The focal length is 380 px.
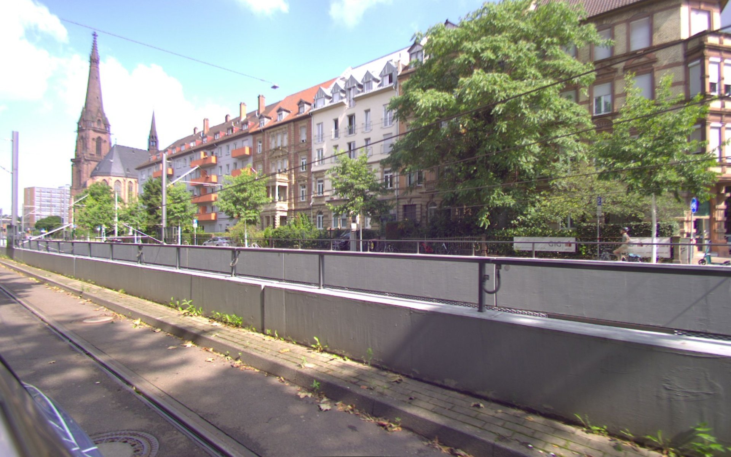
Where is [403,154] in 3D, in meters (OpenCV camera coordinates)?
(2.75, -4.47, 24.00)

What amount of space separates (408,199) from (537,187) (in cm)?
1142

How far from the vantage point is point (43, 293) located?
9.61 meters

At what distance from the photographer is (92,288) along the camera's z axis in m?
9.55

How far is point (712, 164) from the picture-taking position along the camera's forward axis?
15.0 m

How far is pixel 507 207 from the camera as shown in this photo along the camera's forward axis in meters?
26.0

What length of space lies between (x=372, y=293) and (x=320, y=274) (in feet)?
9.38

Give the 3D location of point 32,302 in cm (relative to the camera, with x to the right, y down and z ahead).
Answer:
(-734, 163, 851)

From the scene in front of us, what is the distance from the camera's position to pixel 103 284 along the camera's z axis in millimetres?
9624

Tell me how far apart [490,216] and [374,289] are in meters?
13.9

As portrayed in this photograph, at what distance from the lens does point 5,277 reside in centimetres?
1391

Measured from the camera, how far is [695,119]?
14.6m

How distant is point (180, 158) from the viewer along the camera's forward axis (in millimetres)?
67909

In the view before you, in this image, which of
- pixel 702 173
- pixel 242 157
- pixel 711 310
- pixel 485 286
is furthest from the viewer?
pixel 242 157

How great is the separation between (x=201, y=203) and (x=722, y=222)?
6095cm

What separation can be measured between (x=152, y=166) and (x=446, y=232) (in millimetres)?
69802

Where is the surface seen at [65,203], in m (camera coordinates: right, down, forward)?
(-36.40, -2.90, 46.95)

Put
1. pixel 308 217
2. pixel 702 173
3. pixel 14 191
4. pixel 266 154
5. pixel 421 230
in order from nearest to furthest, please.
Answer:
pixel 702 173, pixel 14 191, pixel 421 230, pixel 308 217, pixel 266 154

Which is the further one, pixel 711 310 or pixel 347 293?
pixel 347 293

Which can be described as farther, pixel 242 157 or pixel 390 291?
pixel 242 157

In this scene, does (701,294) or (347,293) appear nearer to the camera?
(701,294)

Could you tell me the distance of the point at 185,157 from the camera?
66.7 meters

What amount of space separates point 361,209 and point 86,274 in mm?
17700
